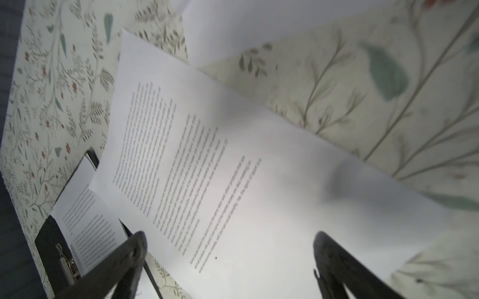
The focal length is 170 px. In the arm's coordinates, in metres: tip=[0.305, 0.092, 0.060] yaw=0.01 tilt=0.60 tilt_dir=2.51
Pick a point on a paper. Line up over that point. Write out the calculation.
Paper: at (230, 186)
Going straight down, the gripper lands at: (258, 203)
Offset right in the picture ≈ -0.026 m
Offset up in the picture ≈ 0.010 m
Picture right, in the arm's axes = (cos(yaw), sin(yaw)) = (cos(0.01), sin(0.01)) = (1.000, 0.010)
Picture up, in the arm's axes = (-sin(yaw), cos(yaw)) = (-0.010, 1.000)
Move = offset right * picture right + offset up * picture up = -0.026 * (1.000, 0.010) + 0.010 * (-0.010, 1.000) = (-0.026, 0.010) m
Goal = tip + move = (0.305, 0.092) + (-0.026, 0.010) = (0.279, 0.102) m
Distance to move = sqrt((-0.026)^2 + 0.010^2) = 0.028 m
Lined up already (within 0.02 m)? 0.028 >= 0.02, so no
